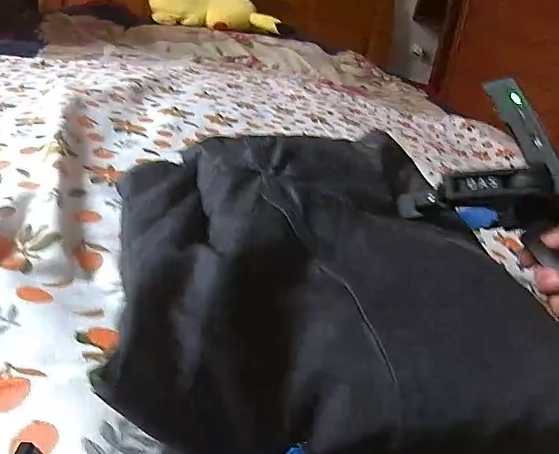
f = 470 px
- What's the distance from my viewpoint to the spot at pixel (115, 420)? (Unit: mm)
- 162 millimeters
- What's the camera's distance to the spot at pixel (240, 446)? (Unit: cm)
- 13.3 centimeters
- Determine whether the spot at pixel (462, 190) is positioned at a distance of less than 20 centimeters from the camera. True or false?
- false
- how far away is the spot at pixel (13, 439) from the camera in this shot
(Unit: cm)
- 14.2 centimeters
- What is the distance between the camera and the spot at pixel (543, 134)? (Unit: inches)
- 11.9 inches
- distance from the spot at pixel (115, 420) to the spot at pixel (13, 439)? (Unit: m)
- 0.042 meters
